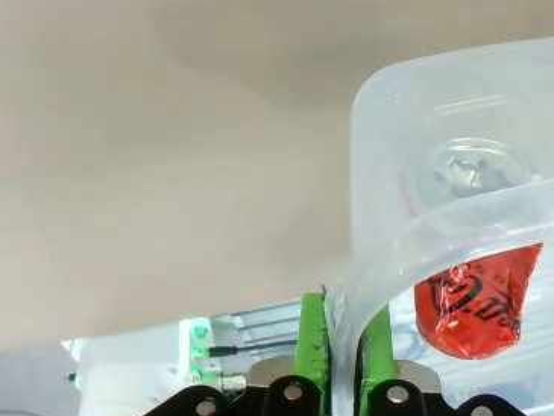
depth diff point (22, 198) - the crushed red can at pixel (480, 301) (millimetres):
145
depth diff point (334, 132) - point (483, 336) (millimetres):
119
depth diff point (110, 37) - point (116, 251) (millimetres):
-107
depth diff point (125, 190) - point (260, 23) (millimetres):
72
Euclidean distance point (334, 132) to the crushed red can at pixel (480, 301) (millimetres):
159
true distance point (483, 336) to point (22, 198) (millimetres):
318
